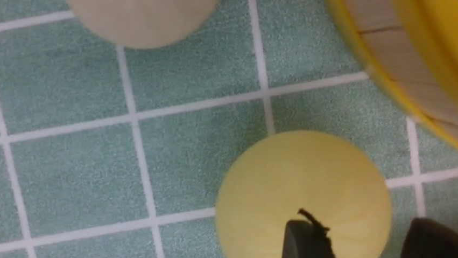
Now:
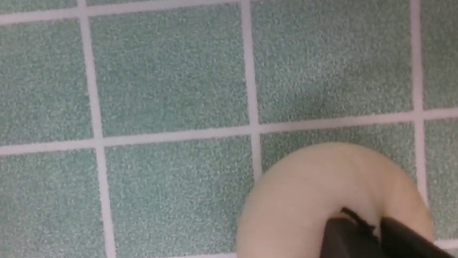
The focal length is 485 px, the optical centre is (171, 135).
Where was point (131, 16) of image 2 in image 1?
out of view
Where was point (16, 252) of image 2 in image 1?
out of view
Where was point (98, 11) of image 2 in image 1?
out of view
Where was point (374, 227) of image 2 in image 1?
on the gripper
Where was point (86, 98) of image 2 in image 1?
out of view
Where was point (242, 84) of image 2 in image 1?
out of view
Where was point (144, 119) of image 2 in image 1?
out of view
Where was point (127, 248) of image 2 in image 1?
out of view
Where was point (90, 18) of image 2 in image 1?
out of view
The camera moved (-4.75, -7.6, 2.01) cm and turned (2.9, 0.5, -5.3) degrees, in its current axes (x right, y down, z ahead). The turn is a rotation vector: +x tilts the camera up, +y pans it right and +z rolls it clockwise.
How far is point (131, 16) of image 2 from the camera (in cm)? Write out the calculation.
Same point in image 1: out of view, so can't triangulate
Estimated depth ≈ 14.7 cm
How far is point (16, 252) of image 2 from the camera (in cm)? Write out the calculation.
Same point in image 1: out of view, so can't triangulate
Estimated depth ≈ 15.7 cm
